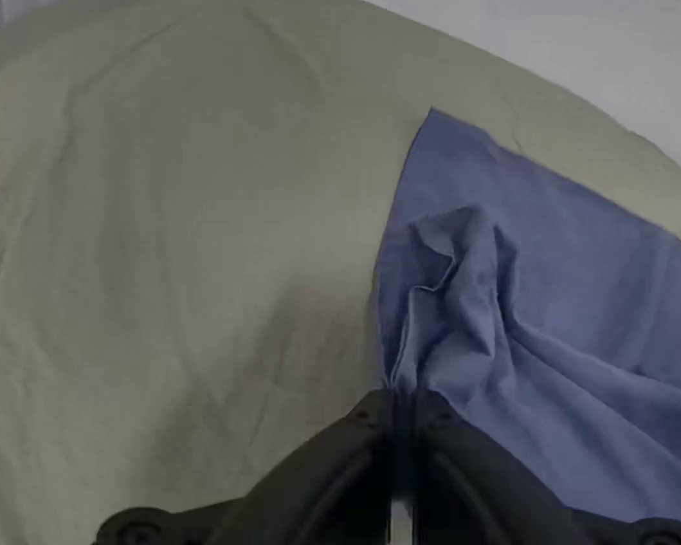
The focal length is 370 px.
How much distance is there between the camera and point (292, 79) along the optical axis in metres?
0.33

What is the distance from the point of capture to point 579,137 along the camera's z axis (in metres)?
0.47

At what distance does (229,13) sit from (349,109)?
1.036 ft

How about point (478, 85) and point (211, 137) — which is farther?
point (478, 85)

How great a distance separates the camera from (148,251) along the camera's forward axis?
0.18 m

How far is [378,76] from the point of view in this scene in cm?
38.6

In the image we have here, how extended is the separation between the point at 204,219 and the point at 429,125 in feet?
0.74

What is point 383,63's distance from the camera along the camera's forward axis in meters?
0.42

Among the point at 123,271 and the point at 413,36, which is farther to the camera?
the point at 413,36

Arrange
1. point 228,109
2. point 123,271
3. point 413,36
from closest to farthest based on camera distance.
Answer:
1. point 123,271
2. point 228,109
3. point 413,36

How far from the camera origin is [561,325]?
8.00 inches

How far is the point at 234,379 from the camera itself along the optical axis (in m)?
0.16

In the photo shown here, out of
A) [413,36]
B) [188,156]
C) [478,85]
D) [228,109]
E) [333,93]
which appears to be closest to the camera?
[188,156]

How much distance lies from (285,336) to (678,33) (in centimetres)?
108.6

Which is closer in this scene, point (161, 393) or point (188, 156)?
point (161, 393)

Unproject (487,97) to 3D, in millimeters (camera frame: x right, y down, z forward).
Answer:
(203, -250, 449)

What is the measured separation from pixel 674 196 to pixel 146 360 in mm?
778

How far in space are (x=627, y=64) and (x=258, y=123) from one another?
0.94m

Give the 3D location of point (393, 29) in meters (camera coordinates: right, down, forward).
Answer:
(0.083, -0.457, 0.581)

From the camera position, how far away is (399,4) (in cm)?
75.0

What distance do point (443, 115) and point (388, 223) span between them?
7.00 inches

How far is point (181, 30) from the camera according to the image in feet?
1.21

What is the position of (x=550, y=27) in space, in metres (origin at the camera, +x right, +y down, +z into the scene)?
(0.487, -0.596, 0.645)
